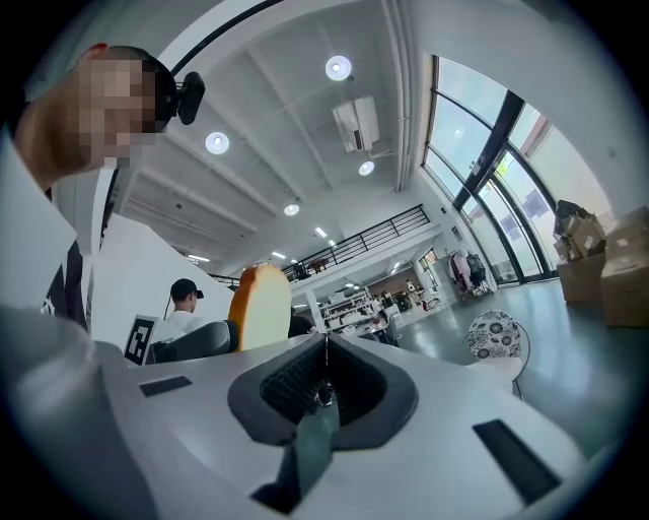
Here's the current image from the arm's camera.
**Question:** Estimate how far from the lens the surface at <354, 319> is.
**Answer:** 203.1 in

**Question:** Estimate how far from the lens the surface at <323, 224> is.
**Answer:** 255.7 in

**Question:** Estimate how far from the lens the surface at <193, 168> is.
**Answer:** 138.1 in

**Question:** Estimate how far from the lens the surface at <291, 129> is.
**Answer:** 144.8 in

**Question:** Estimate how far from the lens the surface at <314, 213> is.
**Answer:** 258.3 in

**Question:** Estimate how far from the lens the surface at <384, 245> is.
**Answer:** 201.3 in

